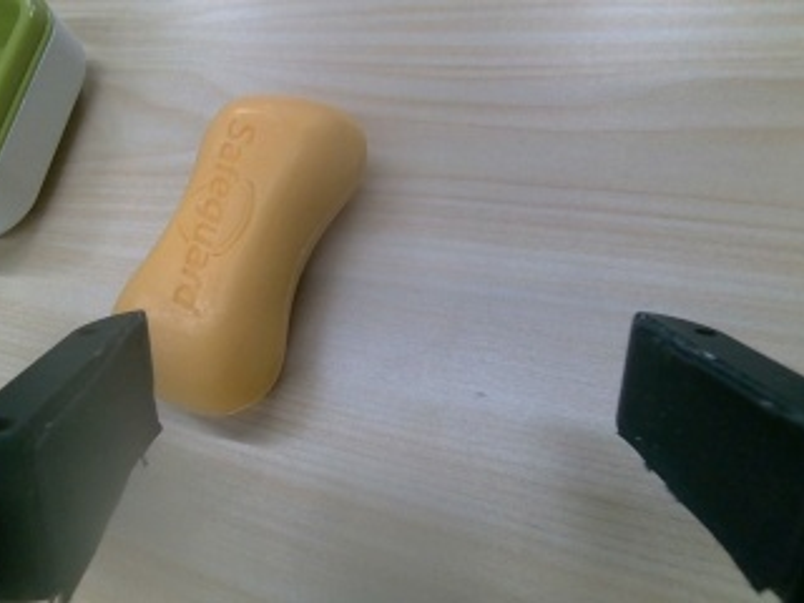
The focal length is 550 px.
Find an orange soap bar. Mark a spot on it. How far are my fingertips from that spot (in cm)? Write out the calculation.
Where the fingertips would meet: at (378, 332), depth ≈ 11.2 cm
Orange soap bar: at (282, 149), depth ≈ 14.6 cm
Ahead = object depth − fingertip depth = 14.6 − 11.2 = 3.4 cm
Right of the fingertips ≈ -2.3 cm
Down from the fingertips ≈ -4.7 cm
Distance = √(ahead² + right² + down²) = √(3.4² + (-2.3)² + (-4.7)²) = 6.2 cm
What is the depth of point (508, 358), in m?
0.14
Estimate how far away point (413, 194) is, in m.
0.17
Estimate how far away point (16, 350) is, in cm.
18.2
